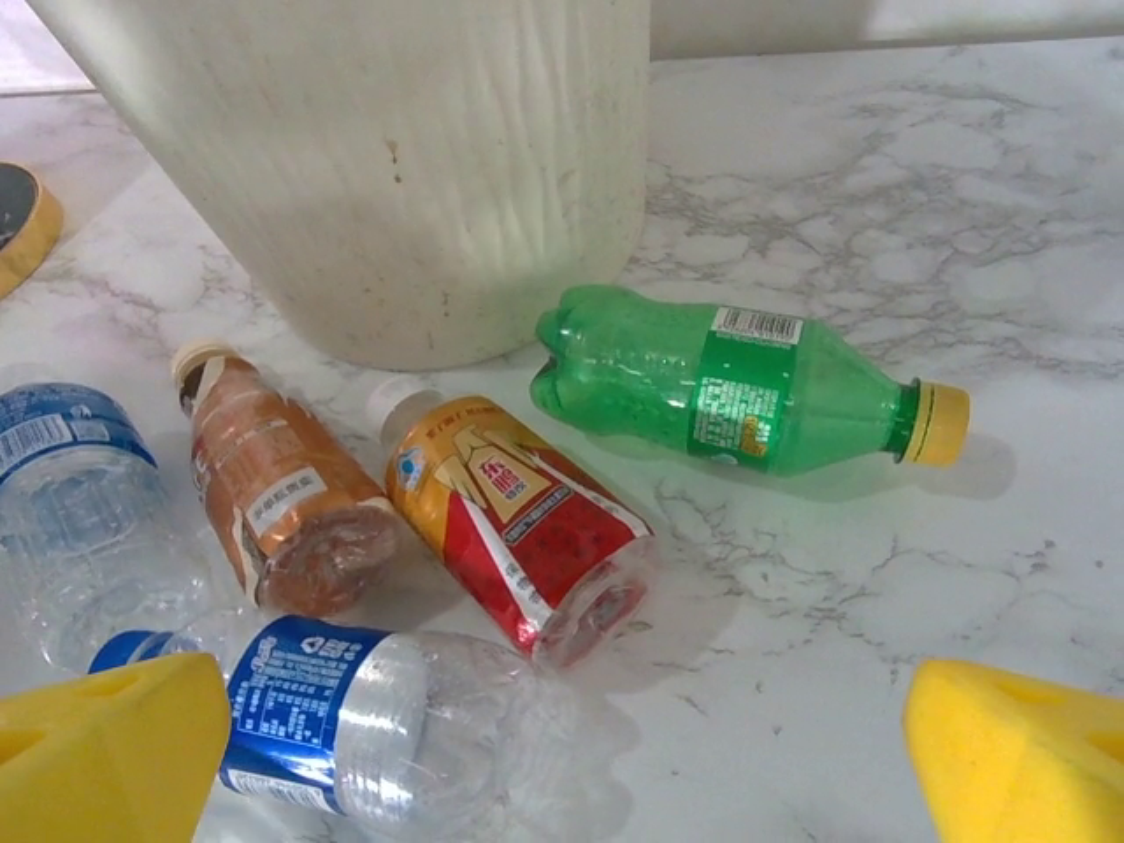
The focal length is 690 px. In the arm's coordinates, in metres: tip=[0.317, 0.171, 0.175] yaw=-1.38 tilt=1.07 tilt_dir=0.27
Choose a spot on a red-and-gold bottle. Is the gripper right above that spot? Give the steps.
Red-and-gold bottle: pixel (510, 518)
Where the gripper would land: (641, 831)
Error right in the image: about -0.033 m
Error up in the image: about 0.084 m
Image right, in the arm's axes = (cos(yaw), sin(yaw)) = (cos(-1.38), sin(-1.38)) = (0.190, -0.982)
Image up, in the arm's axes = (-sin(yaw), cos(yaw)) = (0.982, 0.190)
Move = error right * image right + error up * image up = -0.033 * (0.190, -0.982) + 0.084 * (0.982, 0.190) = (0.076, 0.048) m
Goal = tip + move = (0.317, 0.171) + (0.076, 0.048) = (0.393, 0.219) m
Length of the move = sqrt(0.076^2 + 0.048^2) = 0.090 m
Lined up (within 0.02 m)? 0.090 >= 0.02, so no
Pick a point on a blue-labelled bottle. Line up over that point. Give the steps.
Blue-labelled bottle: pixel (352, 703)
Where the gripper would land: (641, 831)
Error right in the image: about -0.077 m
Error up in the image: about 0.027 m
Image right, in the arm's axes = (cos(yaw), sin(yaw)) = (cos(-1.38), sin(-1.38)) = (0.190, -0.982)
Image up, in the arm's axes = (-sin(yaw), cos(yaw)) = (0.982, 0.190)
Move = error right * image right + error up * image up = -0.077 * (0.190, -0.982) + 0.027 * (0.982, 0.190) = (0.012, 0.081) m
Goal = tip + move = (0.317, 0.171) + (0.012, 0.081) = (0.329, 0.252) m
Length of the move = sqrt(0.012^2 + 0.081^2) = 0.082 m
Lined up before the move (within 0.02 m)? 0.082 >= 0.02, so no
